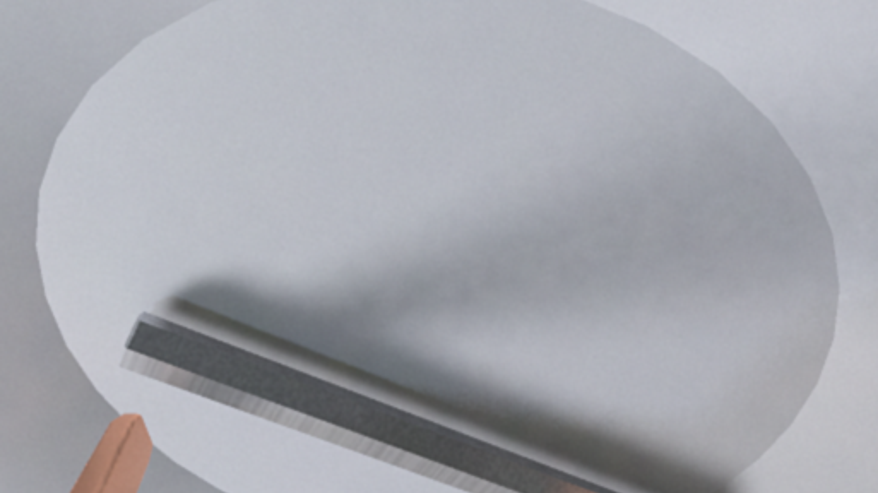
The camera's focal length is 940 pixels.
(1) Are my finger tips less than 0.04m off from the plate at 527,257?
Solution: Yep.
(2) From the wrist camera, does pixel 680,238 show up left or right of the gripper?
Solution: Right.
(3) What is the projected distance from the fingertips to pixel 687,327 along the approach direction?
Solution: 1.0cm.
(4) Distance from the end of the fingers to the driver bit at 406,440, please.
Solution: 1.7cm.
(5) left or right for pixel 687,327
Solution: Right.
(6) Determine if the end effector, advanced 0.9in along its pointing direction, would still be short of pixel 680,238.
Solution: Nope.
